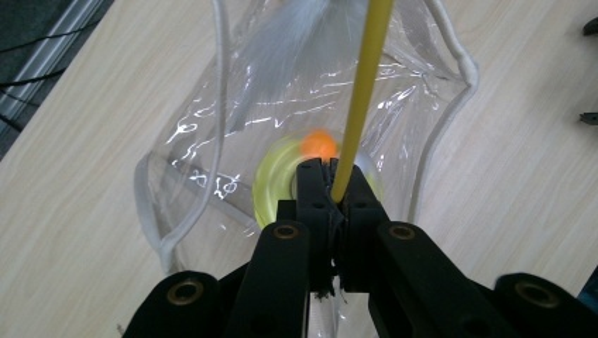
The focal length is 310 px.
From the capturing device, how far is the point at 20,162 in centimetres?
34.0

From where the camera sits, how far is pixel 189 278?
0.202ft

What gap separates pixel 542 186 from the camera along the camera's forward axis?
326mm

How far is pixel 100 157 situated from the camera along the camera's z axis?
1.109 ft

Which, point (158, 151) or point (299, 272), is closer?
point (299, 272)

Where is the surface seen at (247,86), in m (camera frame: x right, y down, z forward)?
(-0.056, -0.091, 0.335)

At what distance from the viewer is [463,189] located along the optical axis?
327 mm

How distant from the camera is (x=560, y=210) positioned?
0.325m

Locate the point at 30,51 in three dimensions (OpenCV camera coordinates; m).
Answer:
(-0.871, -0.383, 0.986)

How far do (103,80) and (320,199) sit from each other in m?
0.353

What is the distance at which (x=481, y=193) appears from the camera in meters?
0.327

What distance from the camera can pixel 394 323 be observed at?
6.7 cm

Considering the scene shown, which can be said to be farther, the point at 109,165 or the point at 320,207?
the point at 109,165

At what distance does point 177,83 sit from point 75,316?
27.9 centimetres

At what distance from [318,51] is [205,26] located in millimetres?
130

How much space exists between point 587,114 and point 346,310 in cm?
32.3

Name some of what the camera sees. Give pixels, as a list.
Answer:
- yellow feather stick (363,99)

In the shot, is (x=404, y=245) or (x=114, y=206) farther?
(x=114, y=206)
